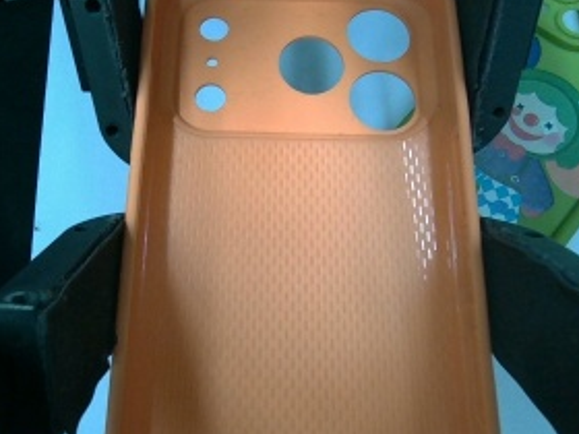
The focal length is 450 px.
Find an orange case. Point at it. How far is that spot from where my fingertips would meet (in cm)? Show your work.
Where the fingertips would meet: at (289, 241), depth ≈ 11.2 cm
Orange case: at (305, 327), depth ≈ 8.6 cm
Ahead = object depth - fingertip depth = 8.6 - 11.2 = -2.6 cm
Right of the fingertips ≈ 0.1 cm
Down from the fingertips ≈ 1.5 cm
Straight-line distance = sqrt(ahead^2 + right^2 + down^2) = sqrt((-2.6)^2 + 0.1^2 + 1.5^2) = 3.0 cm
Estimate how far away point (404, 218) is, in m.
0.093
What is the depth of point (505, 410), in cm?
15.5
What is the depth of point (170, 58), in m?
0.101
